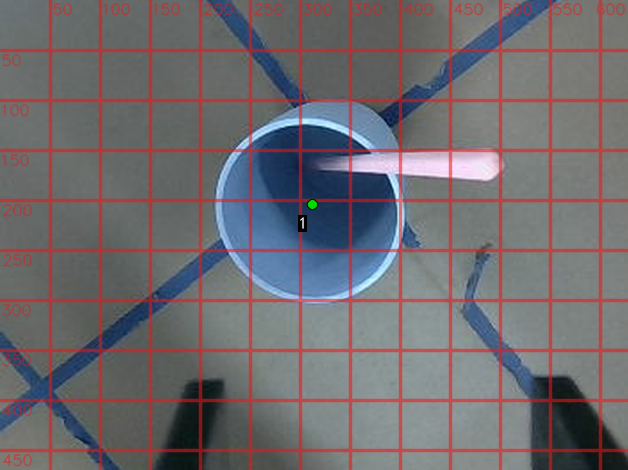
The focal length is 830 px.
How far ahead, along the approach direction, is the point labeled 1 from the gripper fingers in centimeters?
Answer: around 26.3 cm
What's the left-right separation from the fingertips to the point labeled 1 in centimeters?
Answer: left by 1.4 cm
